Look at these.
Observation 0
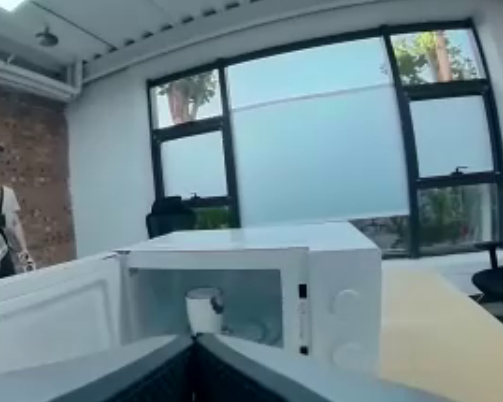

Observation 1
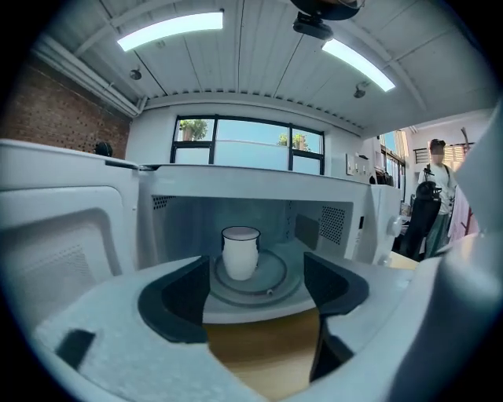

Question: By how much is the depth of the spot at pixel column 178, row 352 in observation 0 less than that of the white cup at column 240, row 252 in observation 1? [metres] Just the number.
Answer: 0.10

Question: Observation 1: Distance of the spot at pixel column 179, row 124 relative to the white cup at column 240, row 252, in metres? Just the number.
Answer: 3.09

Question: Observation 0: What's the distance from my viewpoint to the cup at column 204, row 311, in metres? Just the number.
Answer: 0.52

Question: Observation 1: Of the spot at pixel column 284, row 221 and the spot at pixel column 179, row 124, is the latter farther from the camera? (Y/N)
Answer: Y.

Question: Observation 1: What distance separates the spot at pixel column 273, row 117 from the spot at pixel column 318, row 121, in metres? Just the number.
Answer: 1.04

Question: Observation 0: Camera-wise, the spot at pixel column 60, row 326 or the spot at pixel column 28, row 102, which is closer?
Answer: spot at pixel column 60, row 326

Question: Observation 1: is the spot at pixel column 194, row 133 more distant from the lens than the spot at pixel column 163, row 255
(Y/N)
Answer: Y.

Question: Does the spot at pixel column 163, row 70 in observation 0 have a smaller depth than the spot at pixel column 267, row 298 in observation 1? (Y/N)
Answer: N.

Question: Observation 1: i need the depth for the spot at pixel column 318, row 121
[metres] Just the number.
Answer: 2.17

